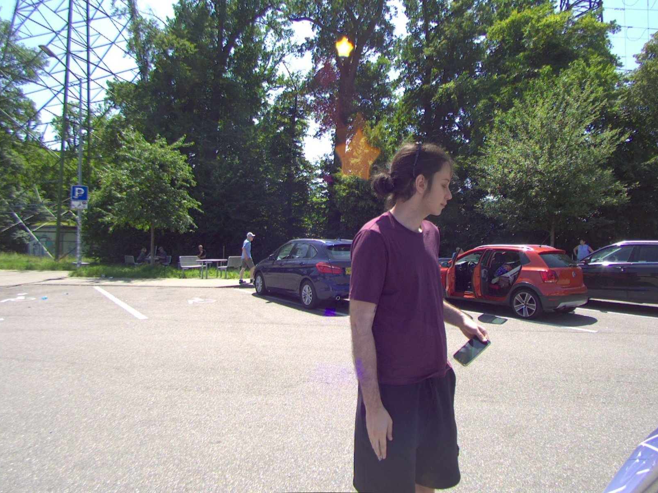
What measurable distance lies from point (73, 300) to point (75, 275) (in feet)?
24.3

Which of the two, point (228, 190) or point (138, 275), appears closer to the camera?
point (138, 275)

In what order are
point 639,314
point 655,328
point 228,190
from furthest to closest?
point 228,190 → point 639,314 → point 655,328

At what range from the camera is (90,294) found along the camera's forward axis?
11.4 metres

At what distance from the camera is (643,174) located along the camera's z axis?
65.5ft

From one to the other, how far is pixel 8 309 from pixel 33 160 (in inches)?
2490

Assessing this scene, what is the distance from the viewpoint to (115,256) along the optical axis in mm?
30377

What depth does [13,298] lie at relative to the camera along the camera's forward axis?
34.1ft

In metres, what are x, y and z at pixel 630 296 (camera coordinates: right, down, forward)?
(6.84, 1.09, 9.33)

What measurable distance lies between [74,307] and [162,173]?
9.87 metres

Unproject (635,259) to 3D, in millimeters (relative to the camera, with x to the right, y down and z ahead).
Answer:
(6868, 266, 9195)

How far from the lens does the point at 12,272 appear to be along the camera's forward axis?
18.2 m

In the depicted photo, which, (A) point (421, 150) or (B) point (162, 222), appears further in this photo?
(B) point (162, 222)

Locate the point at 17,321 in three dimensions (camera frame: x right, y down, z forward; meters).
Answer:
(-5.73, 1.32, 7.48)

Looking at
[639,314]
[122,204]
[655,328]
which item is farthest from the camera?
[122,204]

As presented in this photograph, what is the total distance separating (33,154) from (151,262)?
156ft

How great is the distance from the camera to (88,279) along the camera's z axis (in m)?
15.5

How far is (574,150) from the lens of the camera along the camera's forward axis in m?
18.1

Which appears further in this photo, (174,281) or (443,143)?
(174,281)

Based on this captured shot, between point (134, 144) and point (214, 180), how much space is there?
24.7ft

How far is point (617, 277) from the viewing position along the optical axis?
9521mm

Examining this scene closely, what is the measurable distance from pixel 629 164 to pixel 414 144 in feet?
77.0

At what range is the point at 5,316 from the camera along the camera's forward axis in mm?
7931
